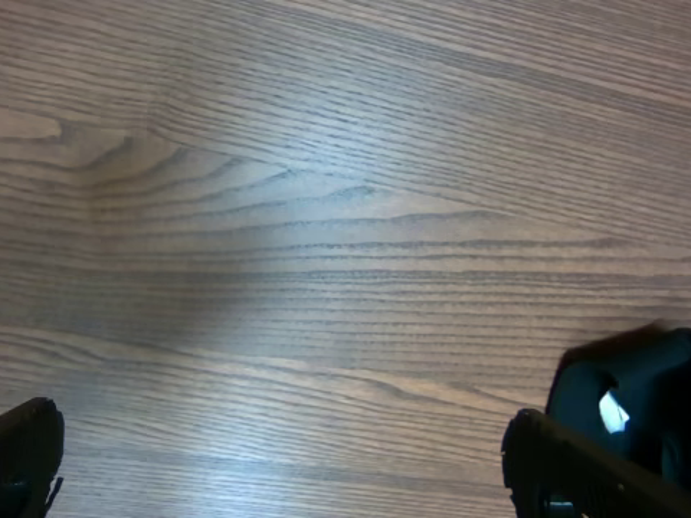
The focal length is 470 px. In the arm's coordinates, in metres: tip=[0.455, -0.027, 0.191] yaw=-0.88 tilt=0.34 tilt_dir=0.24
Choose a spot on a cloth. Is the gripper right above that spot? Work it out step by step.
Cloth: pixel (674, 382)
Where the gripper would land: (236, 268)
Offset right in the picture ≈ 0.299 m
Offset up in the picture ≈ -0.081 m
Picture right, in the arm's axes = (cos(yaw), sin(yaw)) = (cos(-0.88), sin(-0.88)) = (0.637, -0.771)
Picture up, in the arm's axes = (-sin(yaw), cos(yaw)) = (0.771, 0.637)
Move = offset right × picture right + offset up × picture up = 0.299 × (0.637, -0.771) + (-0.081) × (0.771, 0.637) = (0.128, -0.282) m
Target = tip + move = (0.455, -0.027) + (0.128, -0.282) = (0.583, -0.309) m
Distance to move = √(0.128² + (-0.282)²) = 0.310 m
Lined up (within 0.02 m)? 0.310 ≥ 0.02, so no
